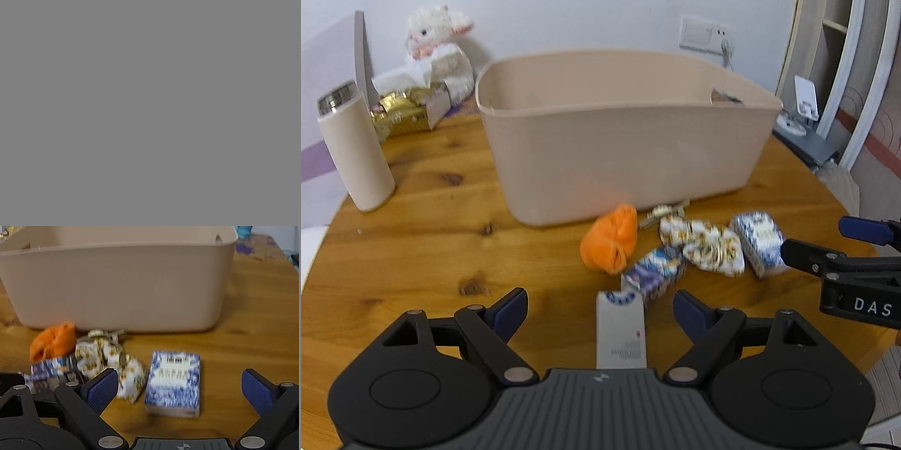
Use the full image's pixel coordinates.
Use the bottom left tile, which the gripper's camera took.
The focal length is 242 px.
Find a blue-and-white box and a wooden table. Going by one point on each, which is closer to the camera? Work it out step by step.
Blue-and-white box: pixel (173, 382), depth ~ 20.6 cm
Wooden table: pixel (265, 323), depth ~ 31.7 cm
Comparison: 20.6 < 31.7
Closer to the camera: blue-and-white box
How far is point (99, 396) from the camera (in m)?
0.105
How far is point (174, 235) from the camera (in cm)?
39.4
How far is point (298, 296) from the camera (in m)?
0.382
